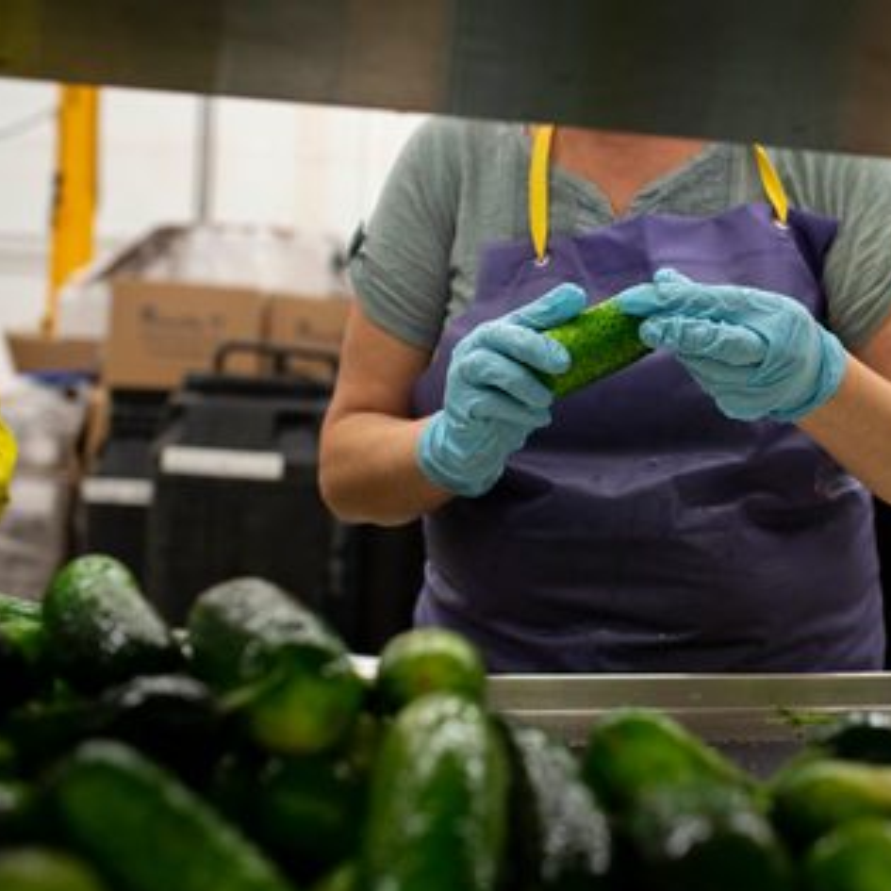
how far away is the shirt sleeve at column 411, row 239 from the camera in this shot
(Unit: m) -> 1.693 m.
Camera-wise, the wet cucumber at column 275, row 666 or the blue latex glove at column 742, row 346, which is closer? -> The wet cucumber.
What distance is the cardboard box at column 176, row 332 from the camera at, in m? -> 3.397 m.
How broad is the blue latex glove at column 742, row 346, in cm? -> 8.7 cm.
